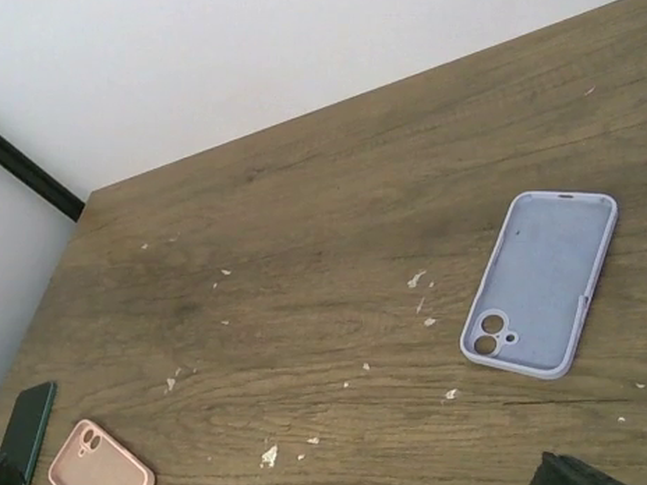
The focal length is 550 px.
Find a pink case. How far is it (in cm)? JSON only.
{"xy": [101, 480], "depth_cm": 56.1}
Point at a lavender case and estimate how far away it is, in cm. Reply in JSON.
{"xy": [538, 282], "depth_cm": 40.6}
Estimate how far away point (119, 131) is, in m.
0.817
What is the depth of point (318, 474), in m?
0.431
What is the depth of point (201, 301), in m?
0.626
